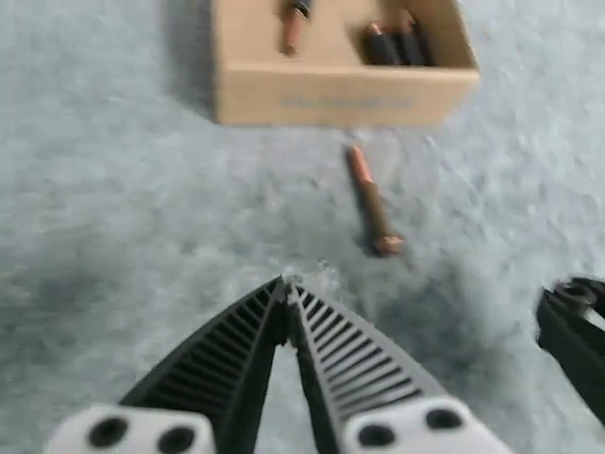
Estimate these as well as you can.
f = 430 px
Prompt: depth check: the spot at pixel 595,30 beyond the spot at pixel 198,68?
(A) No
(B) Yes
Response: (B) Yes

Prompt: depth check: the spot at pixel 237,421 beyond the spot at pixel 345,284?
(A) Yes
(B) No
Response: (B) No

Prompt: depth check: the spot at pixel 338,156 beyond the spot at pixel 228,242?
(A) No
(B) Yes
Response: (B) Yes

